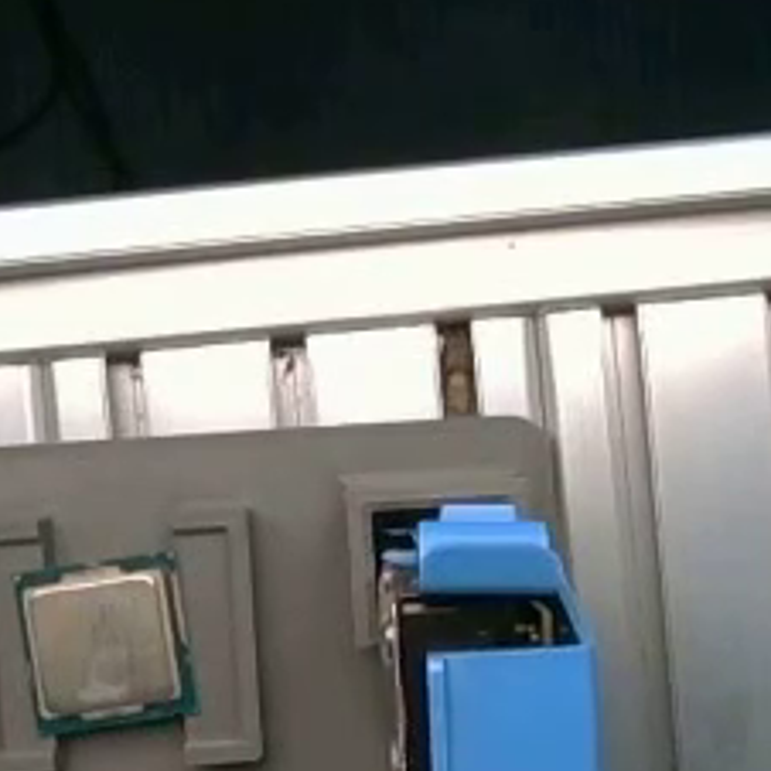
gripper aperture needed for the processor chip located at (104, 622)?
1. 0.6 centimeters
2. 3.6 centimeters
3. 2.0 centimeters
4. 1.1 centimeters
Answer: 2. 3.6 centimeters
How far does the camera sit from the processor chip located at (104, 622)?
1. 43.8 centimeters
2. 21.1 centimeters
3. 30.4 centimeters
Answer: 3. 30.4 centimeters
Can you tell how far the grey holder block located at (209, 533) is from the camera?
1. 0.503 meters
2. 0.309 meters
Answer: 2. 0.309 meters
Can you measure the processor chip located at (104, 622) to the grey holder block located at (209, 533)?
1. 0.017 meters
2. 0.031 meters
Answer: 2. 0.031 meters
